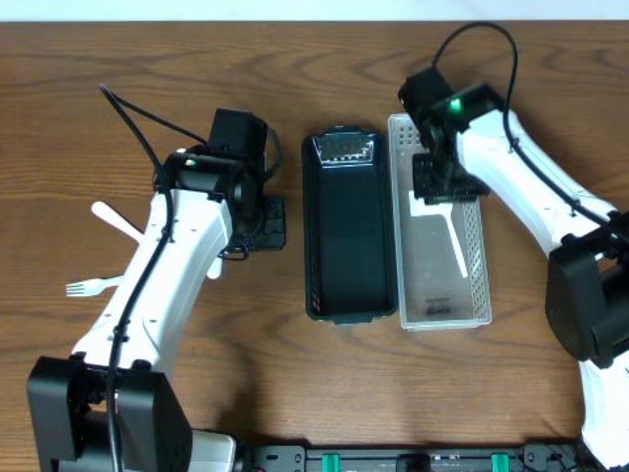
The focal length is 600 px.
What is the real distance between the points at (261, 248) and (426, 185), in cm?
23.5
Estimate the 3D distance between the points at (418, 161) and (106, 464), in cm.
52.7
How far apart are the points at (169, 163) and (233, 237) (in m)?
0.151
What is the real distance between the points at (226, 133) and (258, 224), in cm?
12.0
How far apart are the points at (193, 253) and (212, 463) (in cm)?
26.3
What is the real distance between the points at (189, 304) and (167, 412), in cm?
10.2
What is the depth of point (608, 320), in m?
0.523
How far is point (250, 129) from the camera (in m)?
0.646
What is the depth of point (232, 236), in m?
0.684
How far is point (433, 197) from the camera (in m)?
0.802
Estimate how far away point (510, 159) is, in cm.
57.6
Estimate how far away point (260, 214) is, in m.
0.690
